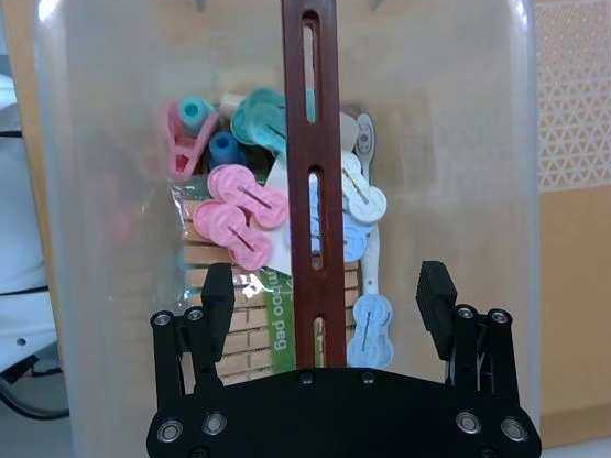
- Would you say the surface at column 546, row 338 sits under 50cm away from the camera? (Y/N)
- Y
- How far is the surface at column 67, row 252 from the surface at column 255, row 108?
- ~15.2cm
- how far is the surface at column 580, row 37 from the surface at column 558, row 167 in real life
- ~10.4cm
